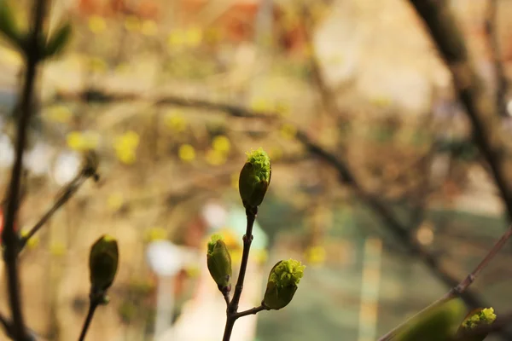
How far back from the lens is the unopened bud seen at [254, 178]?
8 inches
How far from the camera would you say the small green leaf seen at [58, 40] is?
8 inches
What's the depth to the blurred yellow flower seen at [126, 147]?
23 inches
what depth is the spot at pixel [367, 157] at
31 inches
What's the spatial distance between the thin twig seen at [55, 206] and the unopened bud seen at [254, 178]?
3 inches
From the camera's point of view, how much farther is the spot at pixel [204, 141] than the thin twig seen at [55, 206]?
19 inches
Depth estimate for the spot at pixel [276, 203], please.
31 inches
